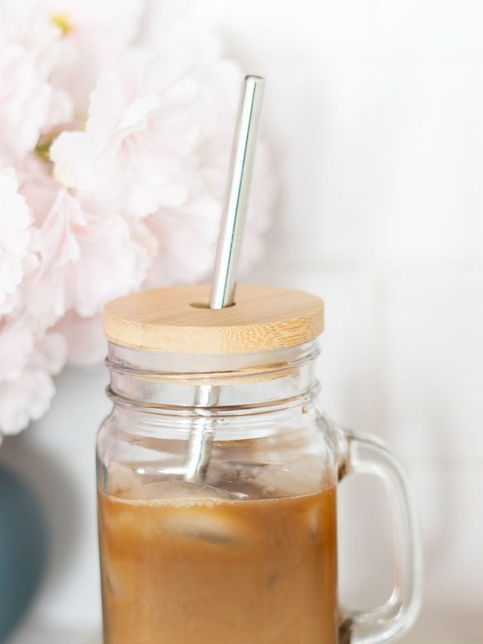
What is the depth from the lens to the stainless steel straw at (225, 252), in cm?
89.2
